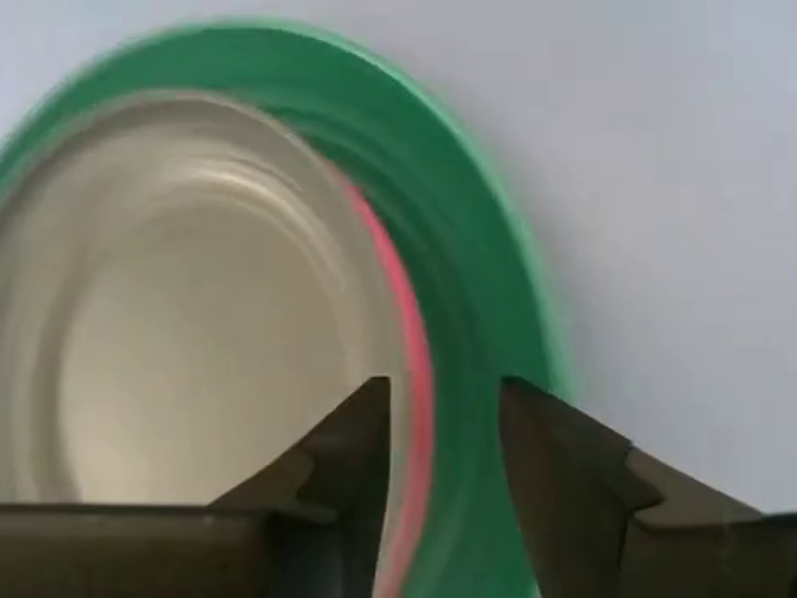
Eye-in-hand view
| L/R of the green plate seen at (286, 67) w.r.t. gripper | Left. |
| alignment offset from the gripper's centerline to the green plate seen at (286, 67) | 1.7 inches to the left, then 2.7 inches up. |
